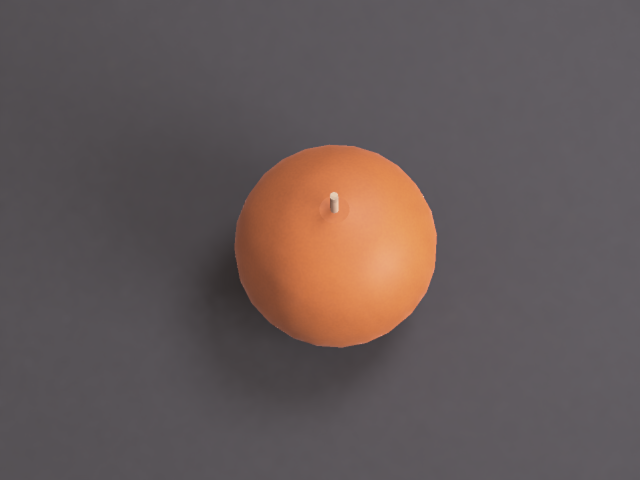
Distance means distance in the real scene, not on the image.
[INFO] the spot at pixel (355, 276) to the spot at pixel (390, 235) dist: 1.7 centimeters
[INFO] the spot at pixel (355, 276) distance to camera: 69.3 centimeters
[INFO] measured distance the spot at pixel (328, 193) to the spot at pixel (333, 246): 1.7 centimeters
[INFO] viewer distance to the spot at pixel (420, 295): 71.4 centimeters
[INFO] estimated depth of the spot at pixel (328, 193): 69.8 centimeters
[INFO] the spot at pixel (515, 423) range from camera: 72.9 centimeters
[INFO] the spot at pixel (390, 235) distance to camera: 69.7 centimeters
